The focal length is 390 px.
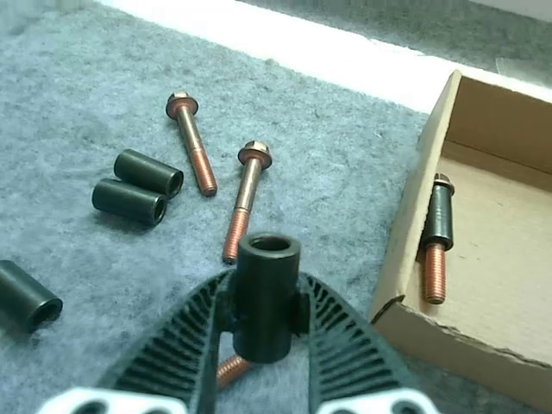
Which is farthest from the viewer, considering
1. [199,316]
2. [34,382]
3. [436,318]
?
[436,318]

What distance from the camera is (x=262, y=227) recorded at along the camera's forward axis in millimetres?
215

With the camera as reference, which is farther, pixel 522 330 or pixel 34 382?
pixel 522 330

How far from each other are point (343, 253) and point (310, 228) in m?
0.023

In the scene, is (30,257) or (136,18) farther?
(136,18)

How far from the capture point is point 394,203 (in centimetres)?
23.3

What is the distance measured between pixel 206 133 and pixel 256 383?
154mm

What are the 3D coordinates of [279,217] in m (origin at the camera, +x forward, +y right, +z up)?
(0.220, -0.004, -0.006)

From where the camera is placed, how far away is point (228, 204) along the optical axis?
0.727ft

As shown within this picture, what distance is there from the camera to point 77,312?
0.180m

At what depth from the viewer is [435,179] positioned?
218 mm

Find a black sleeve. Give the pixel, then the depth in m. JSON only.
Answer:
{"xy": [269, 259], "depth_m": 0.111}

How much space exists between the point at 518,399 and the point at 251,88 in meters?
0.240

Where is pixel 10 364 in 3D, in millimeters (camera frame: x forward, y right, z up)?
(165, -118, -67)

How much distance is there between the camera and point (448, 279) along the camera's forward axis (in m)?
0.206

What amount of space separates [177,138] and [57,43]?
13.4cm

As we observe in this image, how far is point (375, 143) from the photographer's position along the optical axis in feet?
0.851

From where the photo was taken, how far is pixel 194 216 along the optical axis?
21.5 cm
